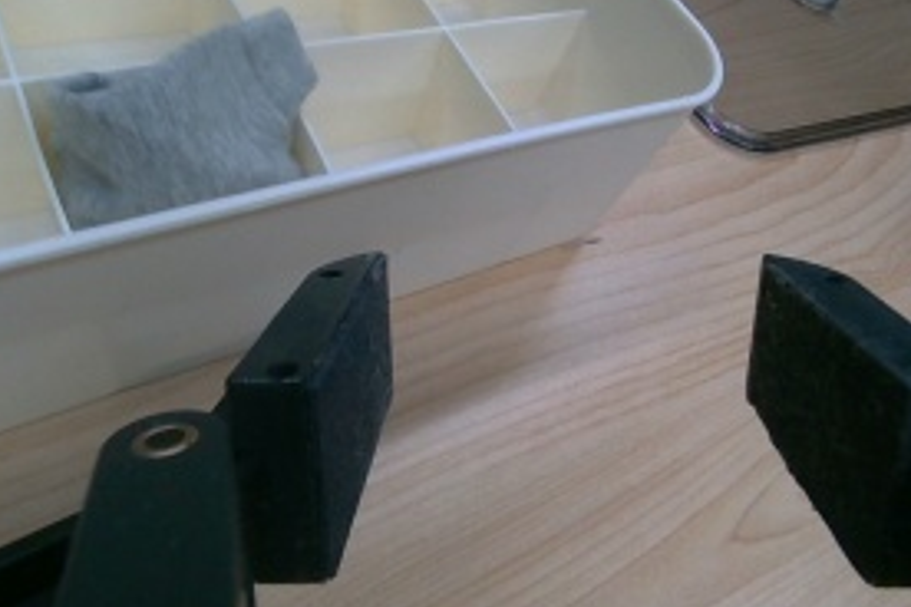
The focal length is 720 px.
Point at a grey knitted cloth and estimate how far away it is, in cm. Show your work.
Pixel: (173, 127)
Edge pixels: (53, 166), (312, 85)
Size in pixels = √((312 - 53)² + (166 - 85)²) = 271 px
Real size ≈ 5.9 cm
Distance = focal length × real size / size in pixels = 720 × 5.9 / 271 = 15.7 cm
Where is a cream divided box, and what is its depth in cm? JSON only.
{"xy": [516, 61], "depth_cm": 24.7}
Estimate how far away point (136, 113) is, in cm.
14.2
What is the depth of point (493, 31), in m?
0.228
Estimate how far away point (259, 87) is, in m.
0.169
